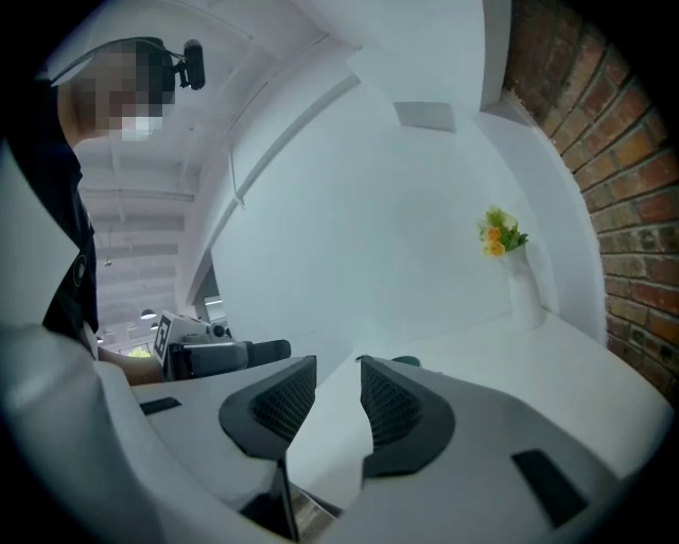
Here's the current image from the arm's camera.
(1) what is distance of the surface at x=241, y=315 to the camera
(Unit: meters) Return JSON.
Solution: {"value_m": 1.351}
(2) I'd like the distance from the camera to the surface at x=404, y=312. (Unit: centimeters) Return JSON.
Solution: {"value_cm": 61.7}
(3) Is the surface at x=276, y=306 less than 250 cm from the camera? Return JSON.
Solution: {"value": true}
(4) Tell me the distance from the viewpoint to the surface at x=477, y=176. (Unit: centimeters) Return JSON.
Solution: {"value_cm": 40.5}
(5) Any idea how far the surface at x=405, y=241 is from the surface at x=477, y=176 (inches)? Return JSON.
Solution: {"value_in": 14.2}
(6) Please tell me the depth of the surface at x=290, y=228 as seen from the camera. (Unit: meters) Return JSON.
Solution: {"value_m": 0.893}
